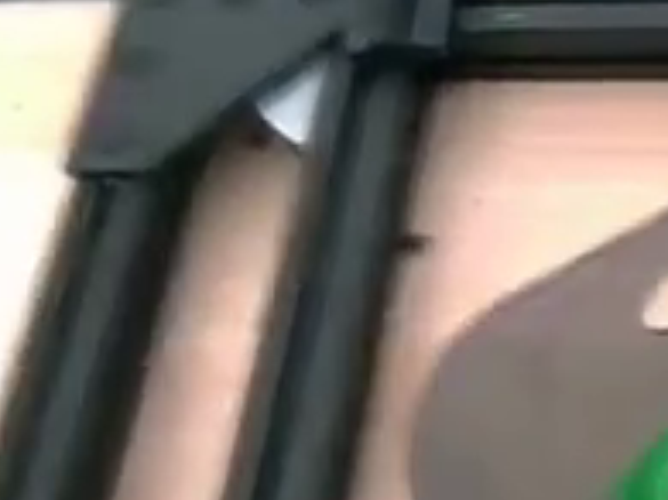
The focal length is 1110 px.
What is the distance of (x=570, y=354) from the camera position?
0.16 m

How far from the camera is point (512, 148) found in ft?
0.86

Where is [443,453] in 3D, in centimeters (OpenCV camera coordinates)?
(1.5, 2.8, 15.4)

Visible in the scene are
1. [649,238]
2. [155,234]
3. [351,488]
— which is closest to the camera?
[649,238]

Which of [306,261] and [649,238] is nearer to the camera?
[649,238]

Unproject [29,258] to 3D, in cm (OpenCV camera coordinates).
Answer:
(-7.2, 0.3, 29.7)

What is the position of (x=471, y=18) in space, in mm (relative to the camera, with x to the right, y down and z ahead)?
(32, -53, 261)

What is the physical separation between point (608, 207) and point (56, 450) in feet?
0.42

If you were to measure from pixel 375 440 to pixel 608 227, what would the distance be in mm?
69

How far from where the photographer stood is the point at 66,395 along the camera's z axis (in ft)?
0.82

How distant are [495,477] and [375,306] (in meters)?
0.09

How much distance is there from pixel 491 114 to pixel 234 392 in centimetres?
8.7

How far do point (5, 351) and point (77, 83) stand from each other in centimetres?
7.6

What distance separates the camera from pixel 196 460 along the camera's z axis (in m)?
0.25

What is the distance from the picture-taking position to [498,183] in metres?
0.26

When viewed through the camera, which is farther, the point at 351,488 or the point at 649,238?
the point at 351,488

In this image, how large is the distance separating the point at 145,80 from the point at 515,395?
0.491 ft

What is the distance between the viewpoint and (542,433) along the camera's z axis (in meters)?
0.16

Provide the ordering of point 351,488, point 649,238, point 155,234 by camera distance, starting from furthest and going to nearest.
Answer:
point 155,234 → point 351,488 → point 649,238

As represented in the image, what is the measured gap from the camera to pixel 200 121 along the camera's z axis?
26.6 cm

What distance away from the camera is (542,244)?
0.25 meters

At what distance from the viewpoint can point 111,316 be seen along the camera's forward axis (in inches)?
10.05
